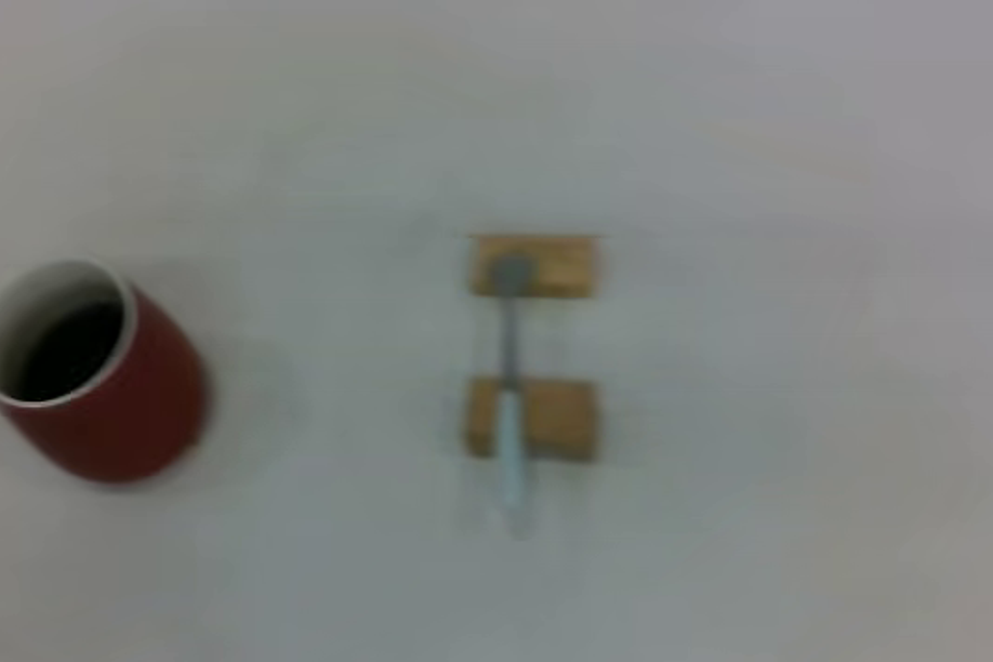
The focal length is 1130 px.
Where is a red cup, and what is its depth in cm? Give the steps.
Pixel: (101, 380)
Opposite edges: (15, 282), (171, 464)
Size in the image = √((171 − 15)² + (464 − 282)²) = 240 px
Physical size ≈ 11.3 cm
Distance from the camera = focal length × physical size / size in the image = 1130 × 11.3 / 240 = 53.2 cm
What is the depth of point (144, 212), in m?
0.643
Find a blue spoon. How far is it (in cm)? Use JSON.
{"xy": [510, 400], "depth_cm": 51.9}
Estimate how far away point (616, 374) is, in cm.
54.7
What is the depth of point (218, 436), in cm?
57.6
